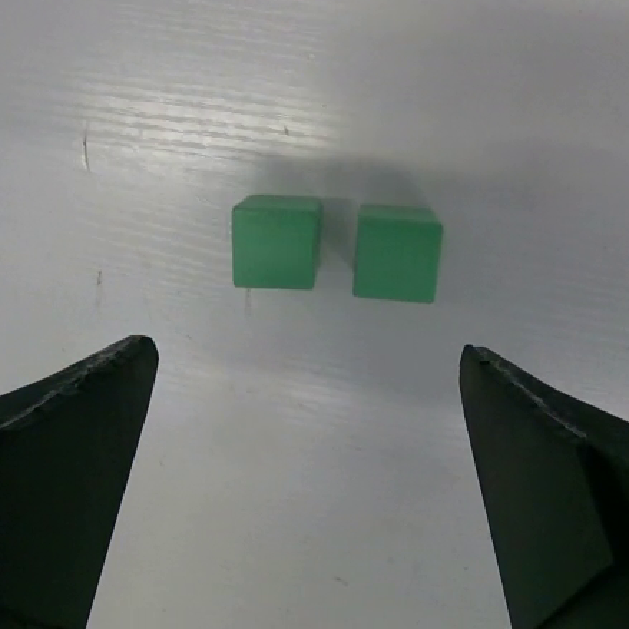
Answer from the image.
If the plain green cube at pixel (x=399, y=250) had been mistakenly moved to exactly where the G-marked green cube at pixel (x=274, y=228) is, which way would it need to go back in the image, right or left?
right
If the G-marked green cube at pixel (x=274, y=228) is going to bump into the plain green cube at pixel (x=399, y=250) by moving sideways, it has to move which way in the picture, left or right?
right
